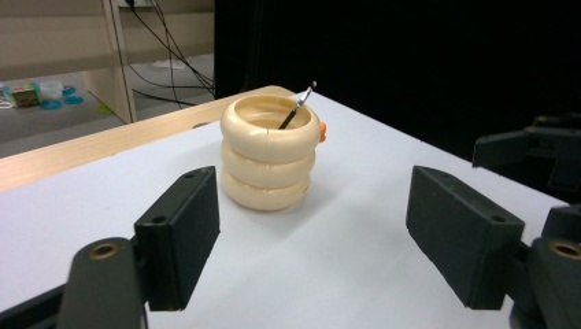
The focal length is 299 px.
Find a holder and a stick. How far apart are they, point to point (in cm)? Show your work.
Holder: at (269, 150), depth ≈ 27.0 cm
Stick: at (296, 107), depth ≈ 32.4 cm
Difference in the image plane ≈ 5.5 cm
Depth difference = 32.4 − 27.0 = 5.4 cm
Distance = √(difference in the image plane² + depth difference²) = √(5.5² + 5.4²) = 7.7 cm
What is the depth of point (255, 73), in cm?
140.0
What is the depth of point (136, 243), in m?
0.069
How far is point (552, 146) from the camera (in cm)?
21.7
